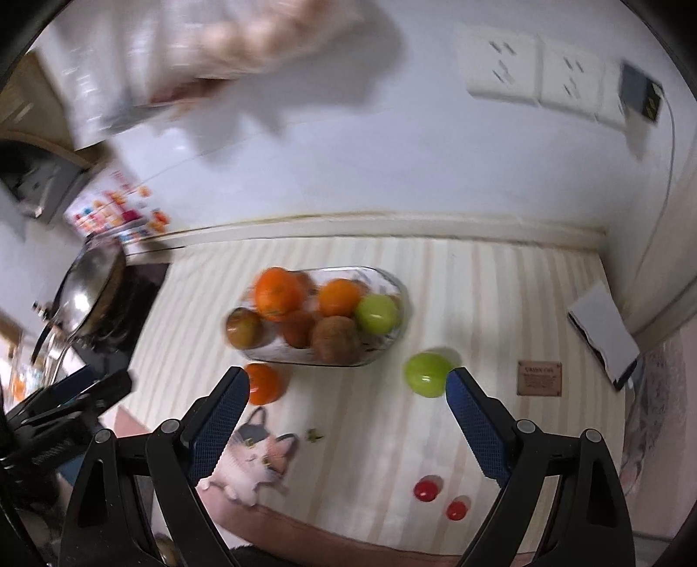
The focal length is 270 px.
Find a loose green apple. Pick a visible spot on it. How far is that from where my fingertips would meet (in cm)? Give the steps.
Where the fingertips would meet: at (348, 370), depth: about 12.9 cm
Loose green apple: at (427, 374), depth: about 29.6 cm
Forward = object depth - fingertip depth = 29.6 - 12.9 = 16.7 cm
Right of the fingertips: about 9.3 cm
Down from the fingertips: about 5.4 cm
Distance = sqrt(forward^2 + right^2 + down^2) = sqrt(16.7^2 + 9.3^2 + 5.4^2) = 19.9 cm
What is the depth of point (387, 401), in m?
0.333
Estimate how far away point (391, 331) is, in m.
0.342
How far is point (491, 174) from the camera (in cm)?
31.5
